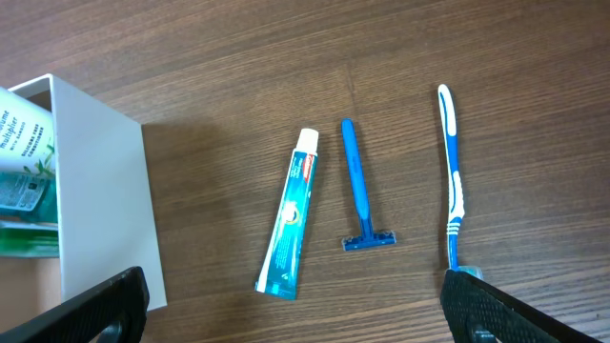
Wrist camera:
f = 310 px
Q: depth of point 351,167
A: 26.1 centimetres
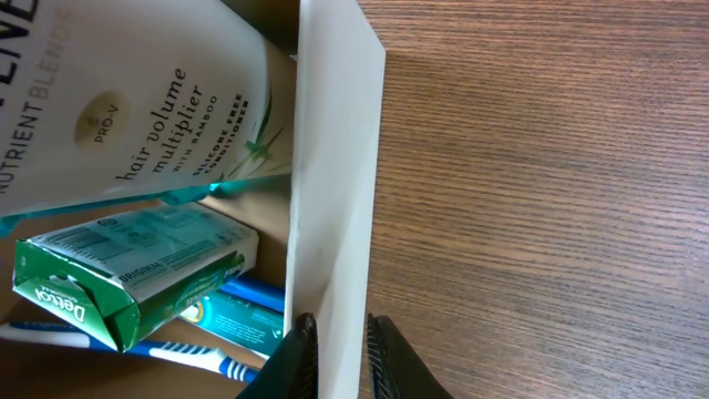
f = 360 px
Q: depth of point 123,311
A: 11.8 centimetres
